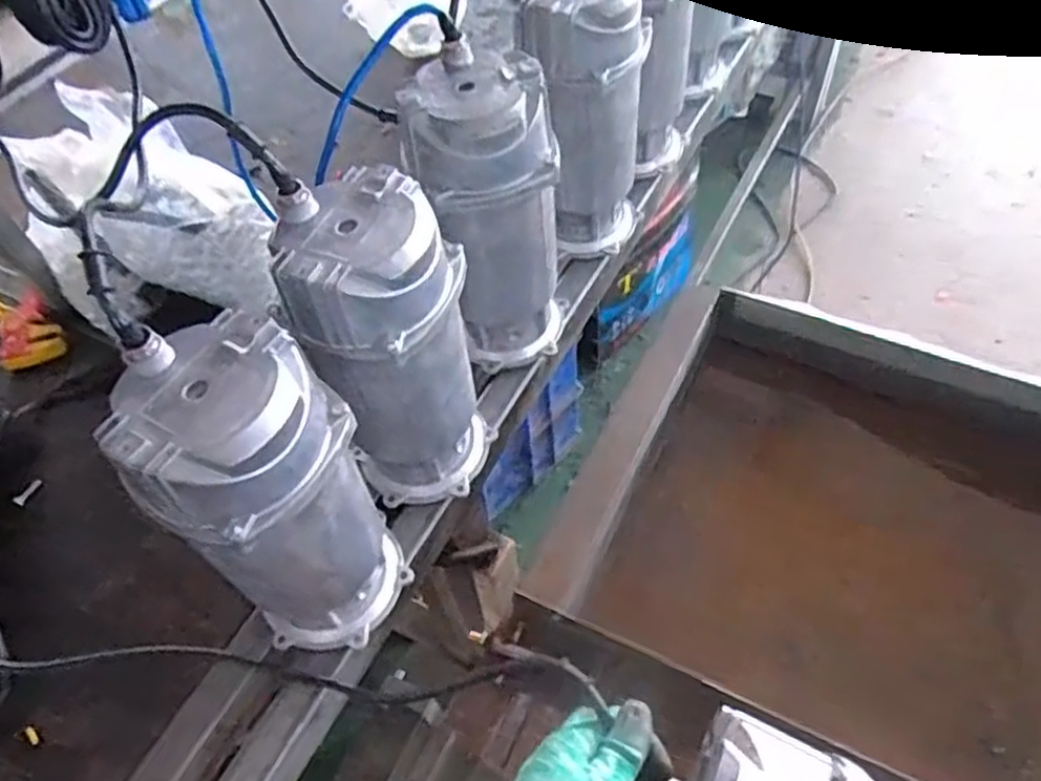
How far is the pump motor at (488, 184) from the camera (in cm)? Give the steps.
Opposite edges: (456, 41), (521, 366)
True size ≈ 31.4 cm
Size in the image = √((521 − 456)² + (366 − 41)²) = 331 px
Focal length ≈ 760 px
Depth = focal length × true size ÷ size in the image = 760 × 31.4 ÷ 331 = 72.1 cm
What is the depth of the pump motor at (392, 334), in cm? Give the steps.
Opposite edges: (332, 179), (458, 495)
True size ≈ 28.5 cm
Size in the image = √((458 − 332)² + (495 − 179)²) = 340 px
Depth = focal length × true size ÷ size in the image = 760 × 28.5 ÷ 340 = 63.7 cm
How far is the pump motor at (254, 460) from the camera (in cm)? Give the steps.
Opposite edges: (127, 350), (391, 612)
True size ≈ 27.5 cm
Size in the image = √((391 − 127)² + (612 − 350)²) = 372 px
Depth = focal length × true size ÷ size in the image = 760 × 27.5 ÷ 372 = 56.2 cm
